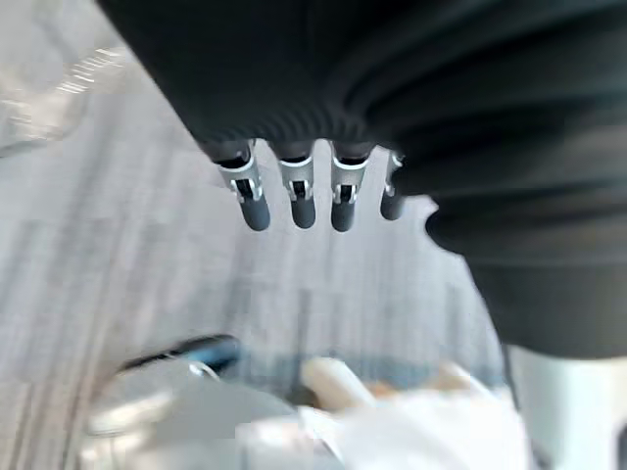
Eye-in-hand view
Q1. Which of these two is further from the camera: point (137, 358), point (201, 126)?
A1. Point (137, 358).

Q2. Need depth of point (292, 452) from the camera. Give it in centimetres.
A2. 18.5 centimeters.

Q3. I want to know how far point (379, 121) is from the camera. Give it in centimetres.
A3. 6.7 centimeters.

Q4. Point (370, 434) — depth? Give it in centimetres.
A4. 21.0 centimeters.

Q5. Is point (184, 72) or point (91, 288) the nearer one?
A5. Point (184, 72).

Q6. Estimate the true distance between point (292, 452) and point (370, 434). Give it in centimetres.
A6. 5.9 centimeters.

